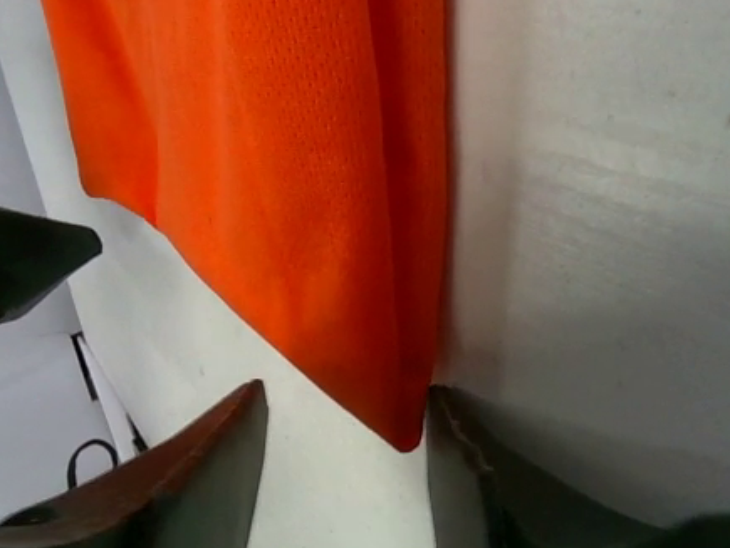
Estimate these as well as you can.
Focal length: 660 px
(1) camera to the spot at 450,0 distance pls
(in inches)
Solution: 4.4 in
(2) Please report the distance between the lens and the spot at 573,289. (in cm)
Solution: 10.6 cm
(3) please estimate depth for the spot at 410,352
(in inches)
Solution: 5.3 in
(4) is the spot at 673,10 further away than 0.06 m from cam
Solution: Yes
